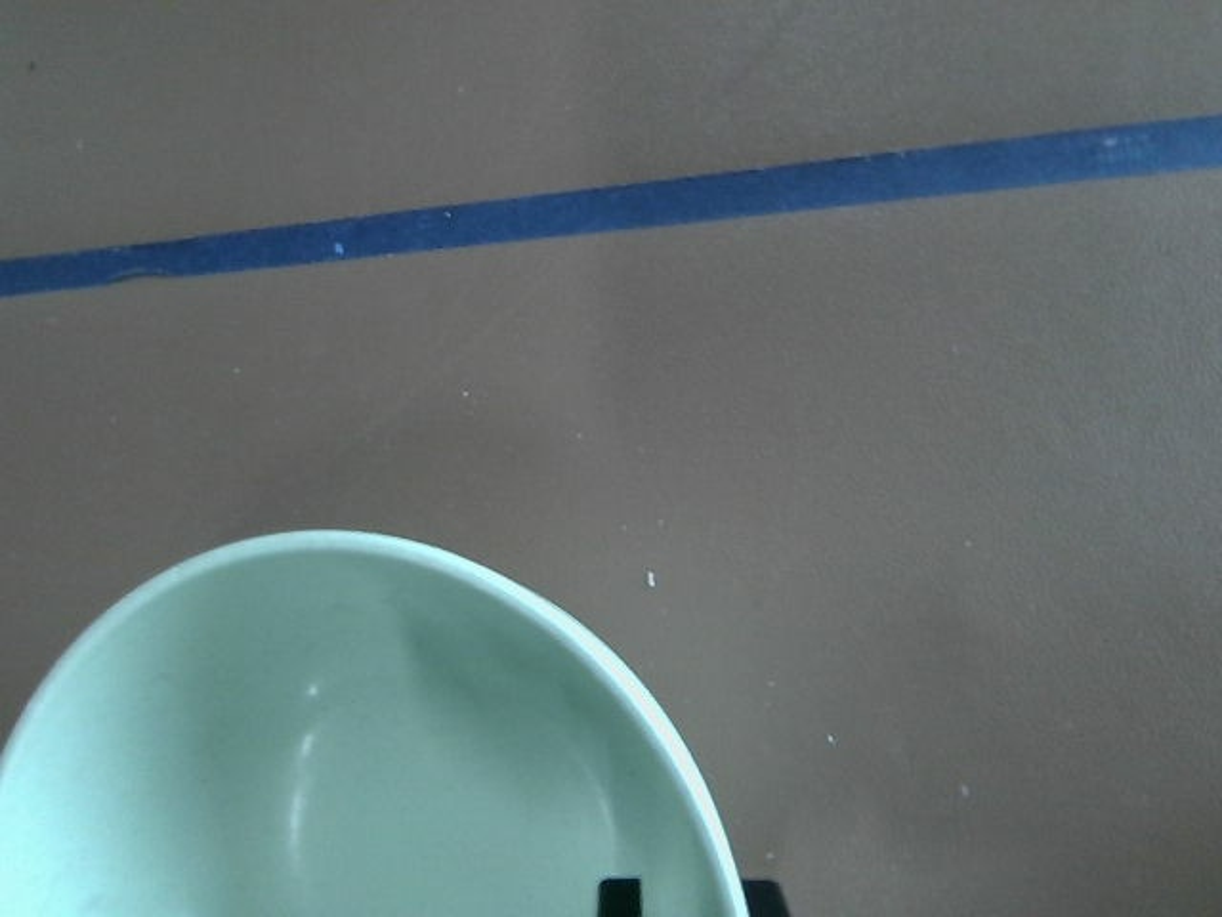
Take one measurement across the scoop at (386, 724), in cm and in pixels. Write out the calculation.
Real span ≈ 12.1 cm
Edges: (20, 724), (669, 724)
Span in pixels = 669 − 20 = 649 px
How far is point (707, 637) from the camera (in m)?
0.180
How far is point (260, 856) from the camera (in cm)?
18.8
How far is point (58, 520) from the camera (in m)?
0.221
